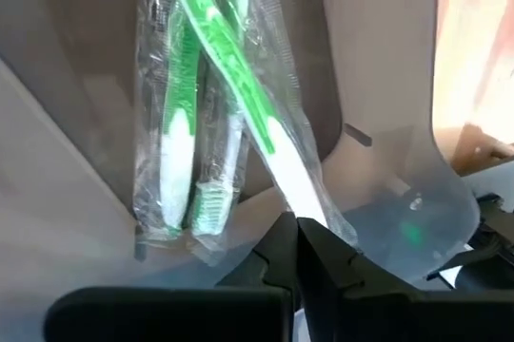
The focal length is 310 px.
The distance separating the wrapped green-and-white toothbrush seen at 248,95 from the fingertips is 54 millimeters.
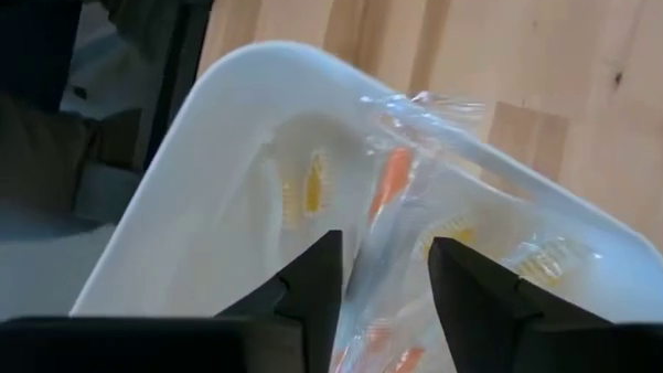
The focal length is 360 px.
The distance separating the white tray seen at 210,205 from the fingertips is 94 millimeters.
